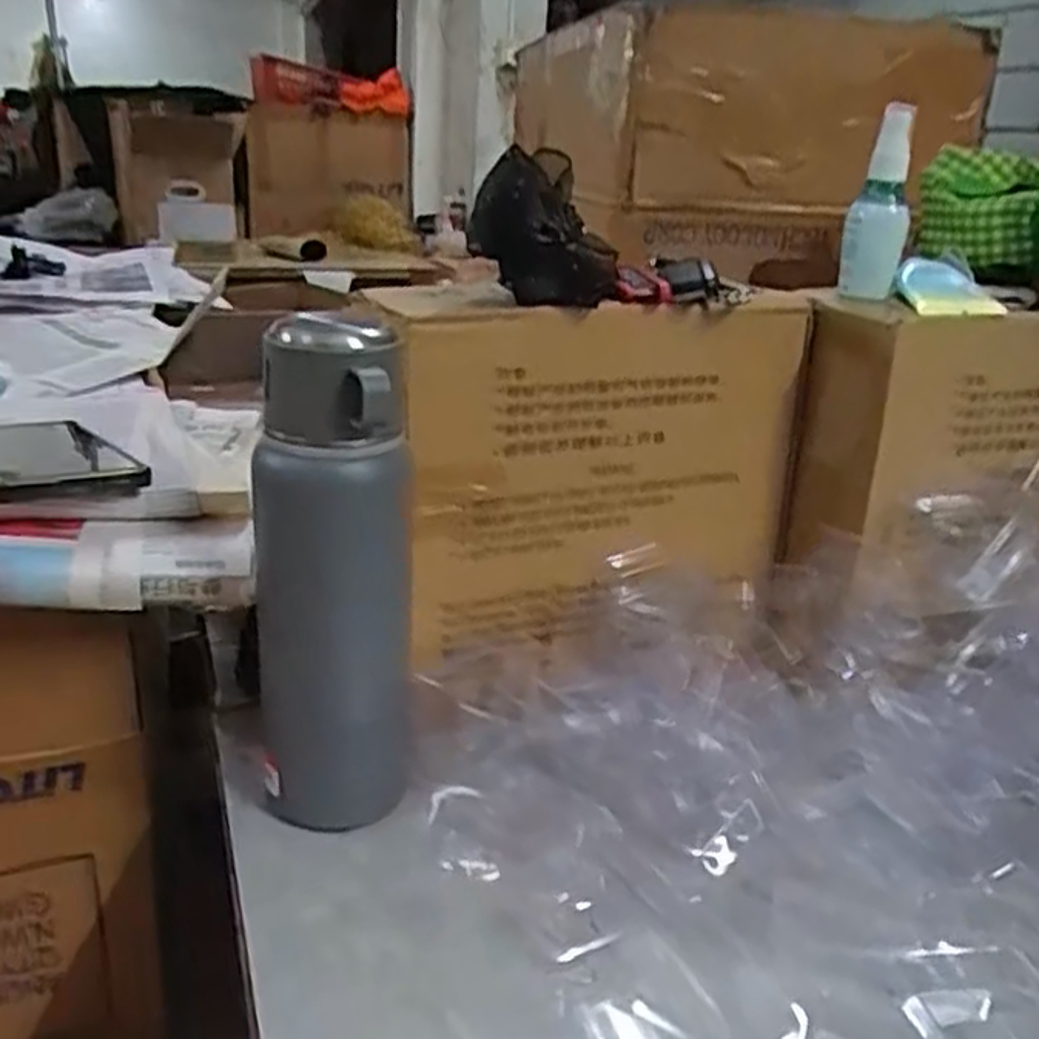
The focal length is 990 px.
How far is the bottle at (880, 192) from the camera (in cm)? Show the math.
Opposite edges: (907, 103), (857, 299)
Physical span ≈ 13.2 cm
Span in the image = √((907 - 857)² + (299 - 103)²) = 202 px
Distance from the camera = focal length × physical span / span in the image = 990 × 13.2 / 202 = 64.7 cm
